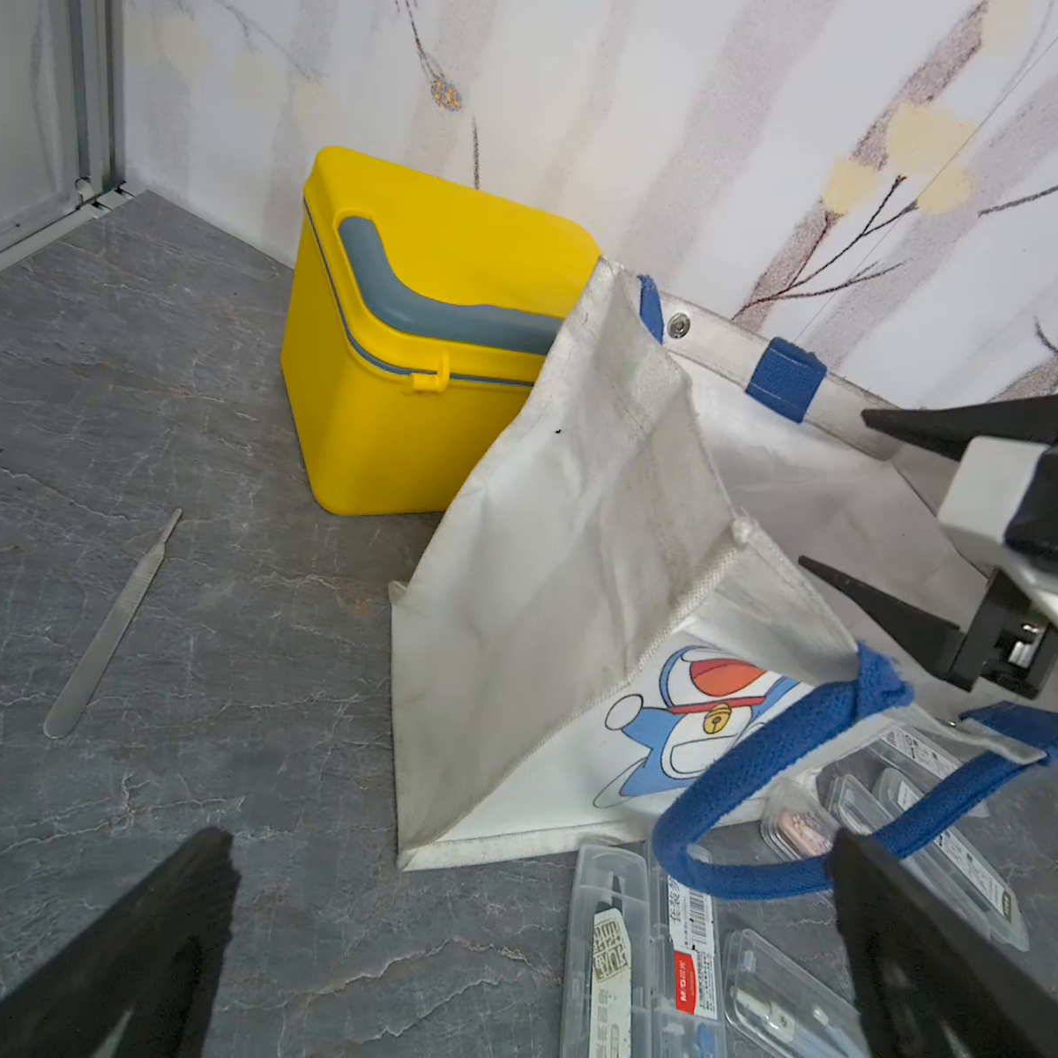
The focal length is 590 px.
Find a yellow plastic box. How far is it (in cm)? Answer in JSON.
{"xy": [437, 277], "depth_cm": 30.7}
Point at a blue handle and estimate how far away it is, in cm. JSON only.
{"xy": [837, 703], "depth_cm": 17.8}
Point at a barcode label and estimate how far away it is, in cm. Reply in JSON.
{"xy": [702, 945], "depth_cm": 31.5}
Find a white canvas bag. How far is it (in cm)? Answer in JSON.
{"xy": [614, 626], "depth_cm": 19.1}
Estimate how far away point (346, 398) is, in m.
0.31
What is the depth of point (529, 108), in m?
0.44
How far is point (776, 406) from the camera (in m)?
0.36
